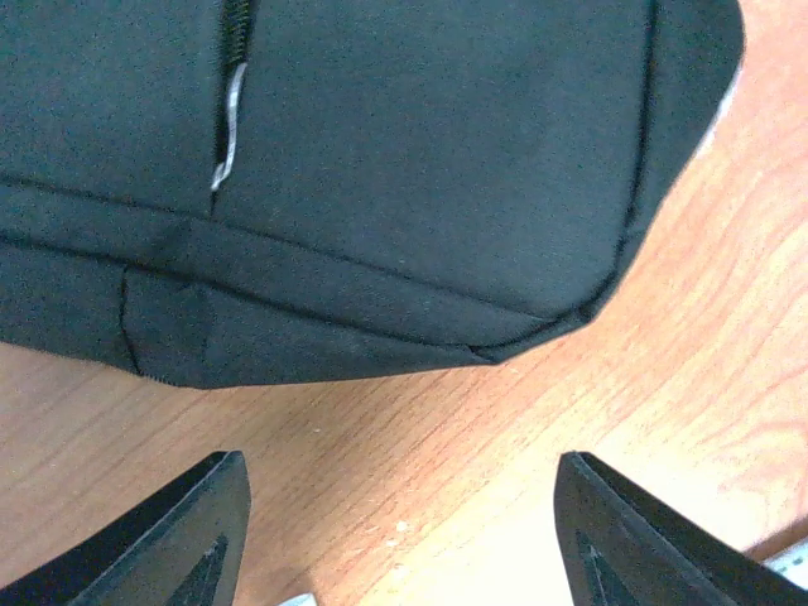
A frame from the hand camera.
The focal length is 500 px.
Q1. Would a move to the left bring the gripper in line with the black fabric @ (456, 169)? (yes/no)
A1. No.

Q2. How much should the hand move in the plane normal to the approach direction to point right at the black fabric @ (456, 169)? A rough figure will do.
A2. 1 cm right, then 5 cm up.

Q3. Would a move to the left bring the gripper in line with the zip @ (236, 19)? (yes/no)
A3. Yes.

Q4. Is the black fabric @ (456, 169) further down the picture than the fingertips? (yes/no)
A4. No.

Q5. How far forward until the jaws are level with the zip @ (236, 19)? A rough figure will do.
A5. Around 8 cm.

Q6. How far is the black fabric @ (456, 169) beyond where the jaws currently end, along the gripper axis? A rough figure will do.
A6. Around 6 cm.

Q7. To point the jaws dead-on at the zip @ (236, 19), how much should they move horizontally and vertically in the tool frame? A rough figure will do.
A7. 4 cm left, then 9 cm up.

